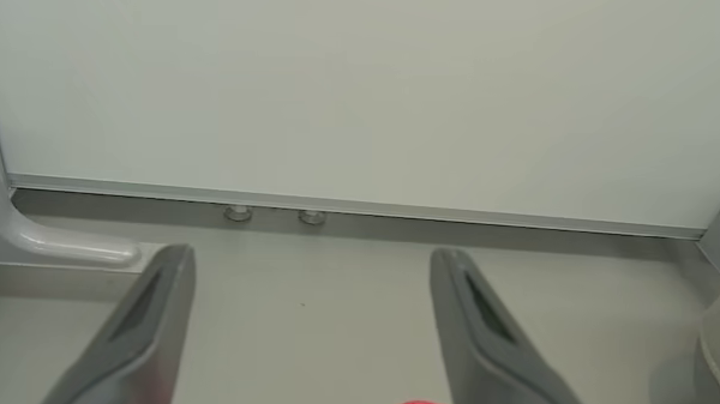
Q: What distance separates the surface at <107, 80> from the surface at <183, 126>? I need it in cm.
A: 10 cm
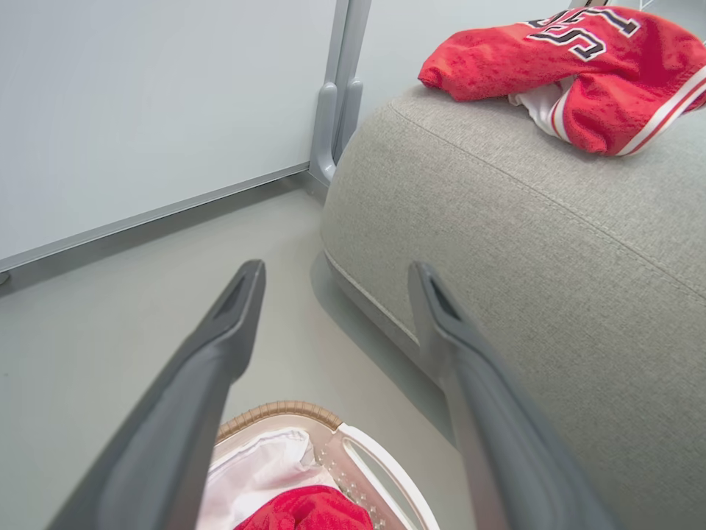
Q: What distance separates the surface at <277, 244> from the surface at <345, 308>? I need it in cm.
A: 18 cm
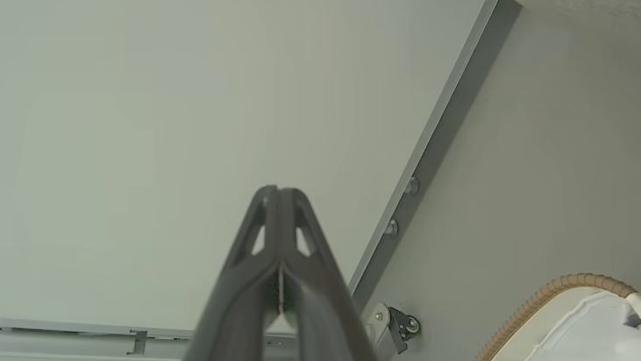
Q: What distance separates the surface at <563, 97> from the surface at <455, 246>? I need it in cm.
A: 29 cm
